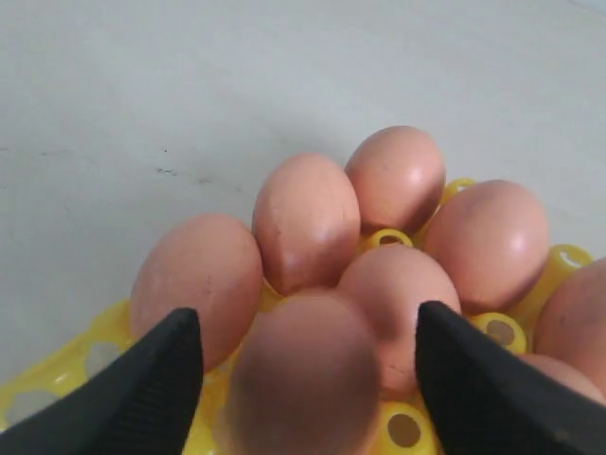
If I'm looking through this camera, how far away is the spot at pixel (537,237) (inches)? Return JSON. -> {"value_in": 6.3}
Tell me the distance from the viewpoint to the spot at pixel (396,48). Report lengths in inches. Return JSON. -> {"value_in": 14.0}
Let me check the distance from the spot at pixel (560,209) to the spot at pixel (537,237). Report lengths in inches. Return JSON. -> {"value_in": 4.3}
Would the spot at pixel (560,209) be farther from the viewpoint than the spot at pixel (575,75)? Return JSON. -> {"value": false}
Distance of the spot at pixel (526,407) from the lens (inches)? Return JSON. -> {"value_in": 2.8}
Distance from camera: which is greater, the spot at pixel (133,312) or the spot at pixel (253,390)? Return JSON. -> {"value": "spot at pixel (133,312)"}
